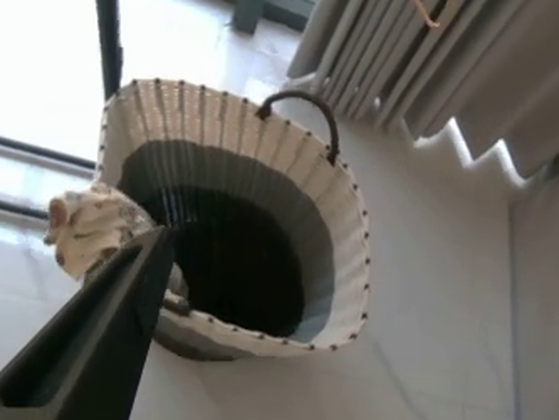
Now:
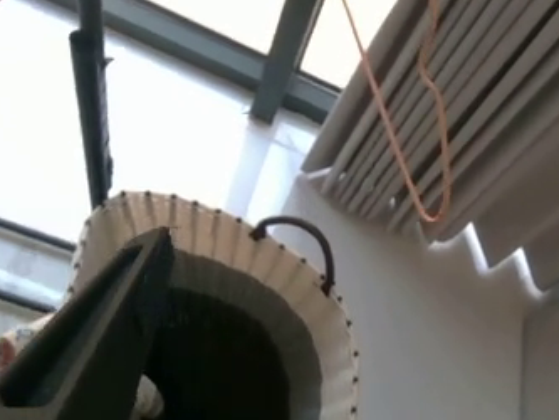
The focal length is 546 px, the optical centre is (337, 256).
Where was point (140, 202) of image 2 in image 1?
[150, 90]
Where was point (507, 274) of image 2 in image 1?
[491, 165]
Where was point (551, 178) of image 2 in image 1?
[528, 60]
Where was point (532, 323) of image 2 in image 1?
[517, 207]
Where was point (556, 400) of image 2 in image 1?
[545, 275]
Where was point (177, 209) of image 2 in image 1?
[185, 95]
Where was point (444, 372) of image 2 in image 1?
[440, 258]
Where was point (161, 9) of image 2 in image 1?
out of view
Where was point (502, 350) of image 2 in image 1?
[492, 236]
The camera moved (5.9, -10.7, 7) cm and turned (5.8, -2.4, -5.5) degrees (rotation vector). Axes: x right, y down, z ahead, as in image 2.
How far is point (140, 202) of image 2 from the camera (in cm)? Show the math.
Match in image 1: (150, 90)
Lens distortion: small
With the camera's turn undone = (150, 90) rotated by (-5.8, 2.4, 5.5) degrees = (193, 135)
Disparity in y = 135 − 202 = -67 px
Pixels from centre = 135 − 256 = -121 px
Depth = (focal length × move down − pixels from centre × move ahead) / disparity = (546 × (-10.7) − (-121) × 7) / (-67) = (-5842.2 − (-847)) / (-67) = -4995.2 / (-67) = 74.6 cm
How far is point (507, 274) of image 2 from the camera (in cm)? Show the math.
Match in image 1: (491, 165)
Lens distortion: small
With the camera's turn undone = (491, 165) rotated by (-5.8, 2.4, 5.5) degrees = (520, 236)
Disparity in y = 236 − 274 = -38 px
Pixels from centre = 236 − 256 = -20 px
Depth = (focal length × move down − pixels from centre × move ahead) / disparity = (546 × (-10.7) − (-20) × 7) / (-38) = (-5842.2 − (-140)) / (-38) = -5702.2 / (-38) = 150.1 cm
